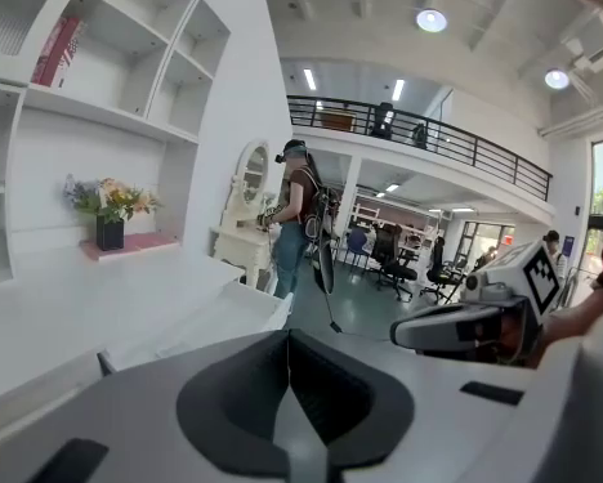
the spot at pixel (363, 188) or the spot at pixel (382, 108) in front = the spot at pixel (382, 108)
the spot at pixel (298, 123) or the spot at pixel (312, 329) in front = the spot at pixel (312, 329)
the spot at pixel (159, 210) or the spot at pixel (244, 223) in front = the spot at pixel (159, 210)
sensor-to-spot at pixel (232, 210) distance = 1.56m
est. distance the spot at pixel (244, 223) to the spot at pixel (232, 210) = 0.15m
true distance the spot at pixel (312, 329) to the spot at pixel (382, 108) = 4.55m
